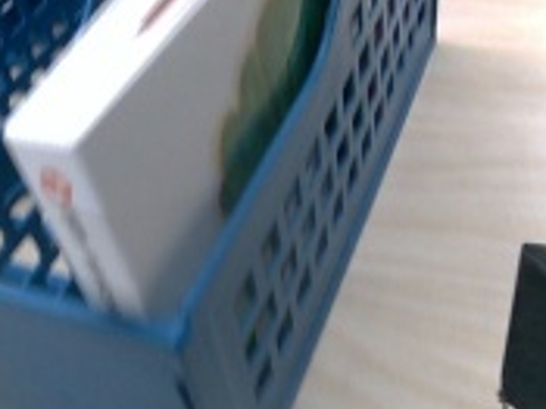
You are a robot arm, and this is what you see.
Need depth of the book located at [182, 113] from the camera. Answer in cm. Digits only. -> 14.2
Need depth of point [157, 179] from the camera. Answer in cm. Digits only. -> 13.7
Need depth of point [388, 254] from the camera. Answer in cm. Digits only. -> 25.8
